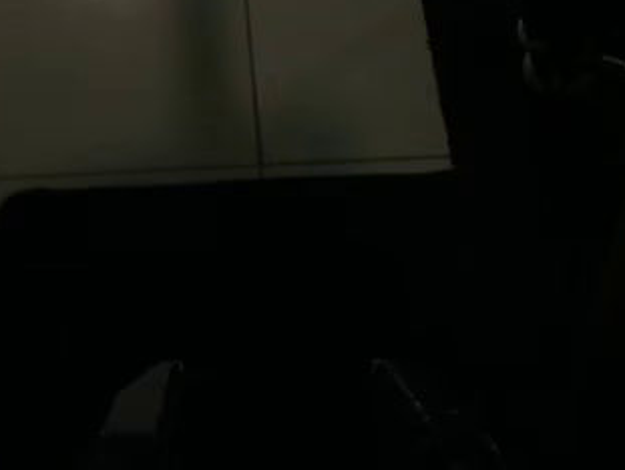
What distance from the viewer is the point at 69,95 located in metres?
0.911

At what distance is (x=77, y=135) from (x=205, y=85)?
158mm

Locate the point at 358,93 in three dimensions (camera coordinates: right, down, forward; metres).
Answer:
(0.050, -0.160, 0.941)

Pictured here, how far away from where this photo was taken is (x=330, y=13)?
0.987 m

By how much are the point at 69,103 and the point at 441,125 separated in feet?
1.377

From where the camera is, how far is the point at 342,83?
3.105 feet

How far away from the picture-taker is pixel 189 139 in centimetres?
89.9

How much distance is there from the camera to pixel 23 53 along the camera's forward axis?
0.930m

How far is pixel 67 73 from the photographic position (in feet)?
3.029

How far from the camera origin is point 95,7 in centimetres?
96.6

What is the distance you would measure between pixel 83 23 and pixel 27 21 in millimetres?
68

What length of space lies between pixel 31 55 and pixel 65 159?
0.150 metres

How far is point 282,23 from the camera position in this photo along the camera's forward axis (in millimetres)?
977

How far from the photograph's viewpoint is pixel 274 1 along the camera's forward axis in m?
0.989

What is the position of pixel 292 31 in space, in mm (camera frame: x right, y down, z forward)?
(-26, -239, 972)

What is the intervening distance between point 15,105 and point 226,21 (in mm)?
267

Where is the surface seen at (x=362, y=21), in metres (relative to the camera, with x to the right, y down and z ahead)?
(0.057, -0.252, 0.985)

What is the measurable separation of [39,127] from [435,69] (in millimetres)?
456
